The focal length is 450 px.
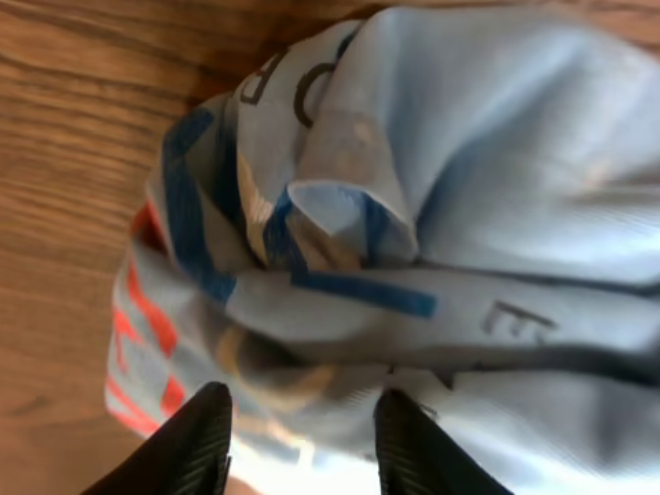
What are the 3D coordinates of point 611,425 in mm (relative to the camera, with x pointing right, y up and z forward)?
(56, -35, 91)

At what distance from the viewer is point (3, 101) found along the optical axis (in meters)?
0.12

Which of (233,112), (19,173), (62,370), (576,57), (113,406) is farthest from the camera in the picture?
(62,370)

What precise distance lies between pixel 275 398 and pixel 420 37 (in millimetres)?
83

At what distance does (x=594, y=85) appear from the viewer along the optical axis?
88mm

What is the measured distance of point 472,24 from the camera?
0.09 metres

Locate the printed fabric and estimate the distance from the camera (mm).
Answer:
(443,206), 98 mm

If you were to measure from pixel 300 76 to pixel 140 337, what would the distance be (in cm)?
8.1

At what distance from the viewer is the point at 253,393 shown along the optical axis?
10.3cm

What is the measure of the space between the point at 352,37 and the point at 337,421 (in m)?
0.09

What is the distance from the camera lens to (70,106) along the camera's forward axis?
0.390 feet

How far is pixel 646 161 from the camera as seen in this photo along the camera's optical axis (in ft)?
0.30

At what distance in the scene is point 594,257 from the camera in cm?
9.4

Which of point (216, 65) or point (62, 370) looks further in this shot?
point (62, 370)

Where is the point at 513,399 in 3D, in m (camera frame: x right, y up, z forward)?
(0.038, -0.032, 0.095)

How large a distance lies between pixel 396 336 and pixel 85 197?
0.10m

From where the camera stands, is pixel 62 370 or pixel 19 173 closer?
pixel 19 173

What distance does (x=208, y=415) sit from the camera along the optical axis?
0.249 ft
